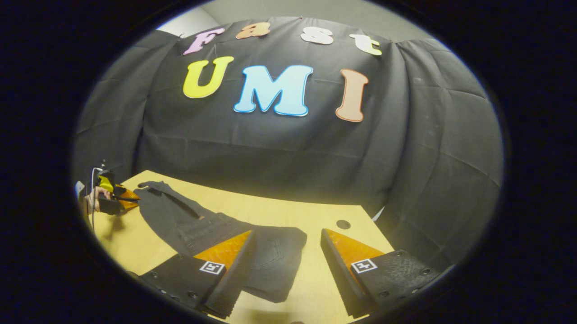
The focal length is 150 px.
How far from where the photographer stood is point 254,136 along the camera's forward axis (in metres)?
0.594

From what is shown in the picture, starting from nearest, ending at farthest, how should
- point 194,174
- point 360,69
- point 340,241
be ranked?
point 340,241, point 360,69, point 194,174

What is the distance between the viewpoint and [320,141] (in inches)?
23.42

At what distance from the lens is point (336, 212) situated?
485 mm

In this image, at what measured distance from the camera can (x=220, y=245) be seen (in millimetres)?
95

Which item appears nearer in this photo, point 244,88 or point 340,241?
point 340,241

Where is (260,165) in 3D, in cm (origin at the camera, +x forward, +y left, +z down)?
(62.3, 12.6, -0.3)

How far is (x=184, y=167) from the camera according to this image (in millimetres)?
650

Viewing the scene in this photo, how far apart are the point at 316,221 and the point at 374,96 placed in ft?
2.197

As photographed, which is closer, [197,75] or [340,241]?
[340,241]

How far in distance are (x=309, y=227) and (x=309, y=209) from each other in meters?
0.102

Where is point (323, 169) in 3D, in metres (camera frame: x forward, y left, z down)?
(0.621, -0.153, 0.020)

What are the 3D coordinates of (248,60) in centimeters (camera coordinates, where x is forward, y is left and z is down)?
(50.9, 20.6, -60.3)

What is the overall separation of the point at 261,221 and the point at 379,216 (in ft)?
1.984

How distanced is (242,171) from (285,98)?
412mm

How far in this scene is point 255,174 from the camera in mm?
634

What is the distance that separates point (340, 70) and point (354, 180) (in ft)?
1.973

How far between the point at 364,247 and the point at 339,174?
56.4 centimetres

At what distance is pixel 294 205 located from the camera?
50.2cm

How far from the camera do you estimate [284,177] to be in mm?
633

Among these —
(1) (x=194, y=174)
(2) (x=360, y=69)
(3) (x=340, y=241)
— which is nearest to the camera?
(3) (x=340, y=241)

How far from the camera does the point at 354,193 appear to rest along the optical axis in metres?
0.649
